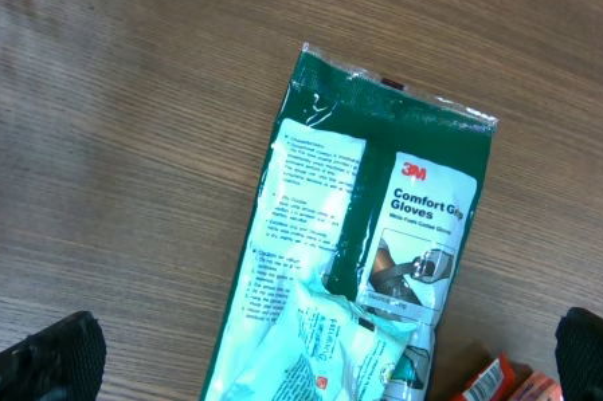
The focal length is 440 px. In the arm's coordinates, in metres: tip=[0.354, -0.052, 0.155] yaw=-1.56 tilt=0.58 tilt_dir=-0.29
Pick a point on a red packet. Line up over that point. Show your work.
Red packet: at (484, 386)
Spot straight below the gripper: (278, 267)
Error right in the picture ≈ 0.123 m
Error up in the picture ≈ -0.072 m
Picture right, in the arm's axes = (cos(yaw), sin(yaw)) = (cos(-1.56), sin(-1.56)) = (0.011, -1.000)
Picture up, in the arm's axes = (-sin(yaw), cos(yaw)) = (1.000, 0.011)
Move = error right · picture right + error up · picture up = 0.123 · (0.011, -1.000) + (-0.072) · (1.000, 0.011) = (-0.071, -0.124) m
Target = tip + move = (0.354, -0.052) + (-0.071, -0.124) = (0.283, -0.176) m
Distance to move = √((-0.071)² + (-0.124)²) = 0.143 m
Lined up already (within 0.02 m)? 0.143 ≥ 0.02, so no
